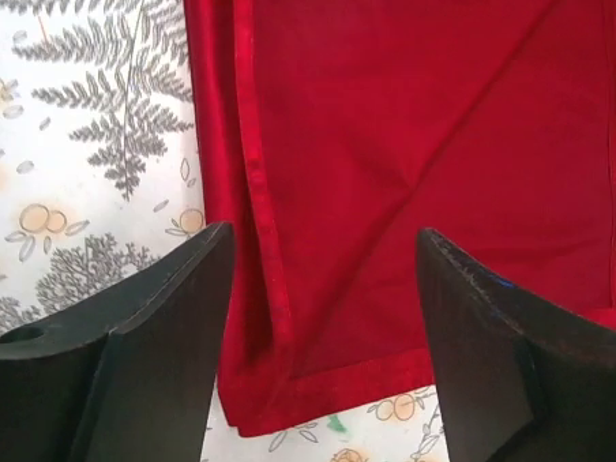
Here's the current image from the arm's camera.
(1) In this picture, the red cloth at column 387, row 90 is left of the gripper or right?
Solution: Right
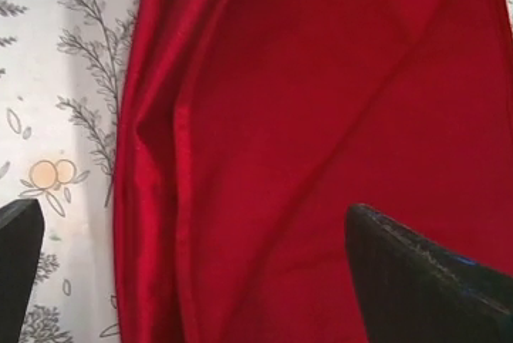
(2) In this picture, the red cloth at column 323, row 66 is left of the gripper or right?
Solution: Right
